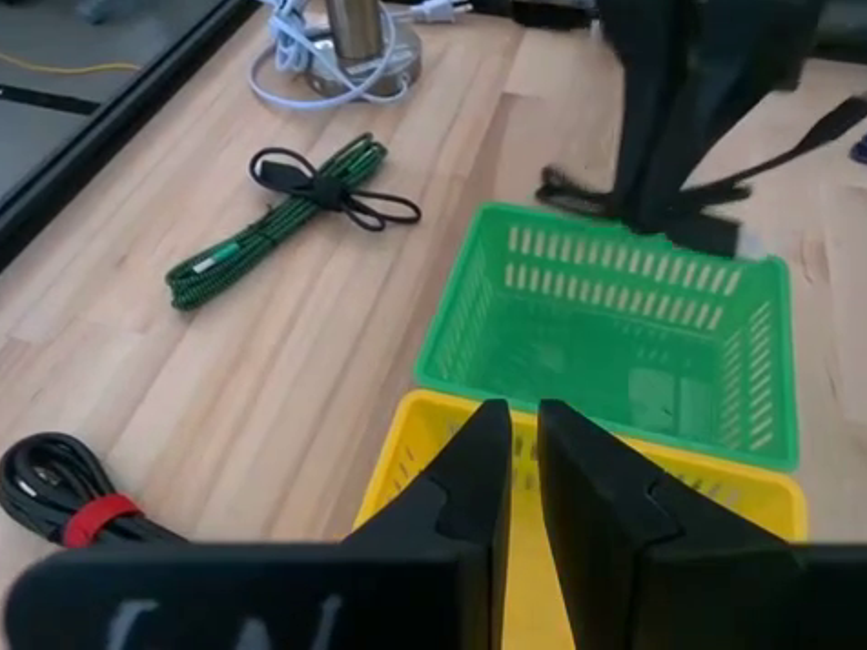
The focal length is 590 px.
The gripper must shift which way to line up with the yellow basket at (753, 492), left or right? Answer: right
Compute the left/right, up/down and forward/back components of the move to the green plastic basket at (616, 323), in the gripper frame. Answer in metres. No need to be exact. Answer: right 0.07, down 0.05, forward 0.21
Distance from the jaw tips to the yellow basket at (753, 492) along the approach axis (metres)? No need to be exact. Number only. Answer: 0.09
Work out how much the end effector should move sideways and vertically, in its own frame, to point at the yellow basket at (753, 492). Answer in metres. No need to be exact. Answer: right 0.09, down 0.08
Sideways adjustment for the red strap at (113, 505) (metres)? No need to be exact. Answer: left 0.16
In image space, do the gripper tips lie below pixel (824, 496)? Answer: no
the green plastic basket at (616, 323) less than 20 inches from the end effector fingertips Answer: yes
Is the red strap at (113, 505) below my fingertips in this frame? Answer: yes
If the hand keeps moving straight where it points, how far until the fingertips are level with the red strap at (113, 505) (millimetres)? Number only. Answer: 105
